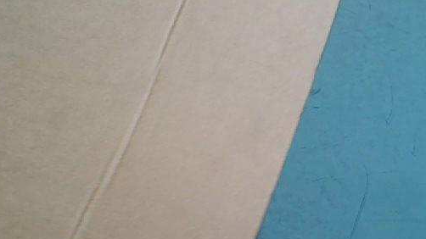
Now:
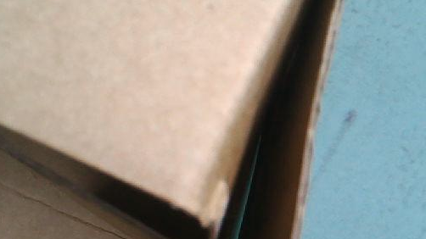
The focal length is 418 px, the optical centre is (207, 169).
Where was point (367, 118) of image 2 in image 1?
out of view
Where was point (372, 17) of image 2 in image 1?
out of view
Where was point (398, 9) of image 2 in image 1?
out of view
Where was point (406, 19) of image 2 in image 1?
out of view
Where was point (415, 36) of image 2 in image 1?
out of view
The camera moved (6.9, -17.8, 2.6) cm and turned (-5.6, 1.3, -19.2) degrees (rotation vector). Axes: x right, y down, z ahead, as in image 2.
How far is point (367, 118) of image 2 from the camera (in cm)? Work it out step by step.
In image 1: out of view, so can't triangulate
Depth by eye ≈ 27.4 cm
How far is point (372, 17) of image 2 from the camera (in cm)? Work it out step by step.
In image 1: out of view, so can't triangulate
Depth by eye ≈ 28.9 cm
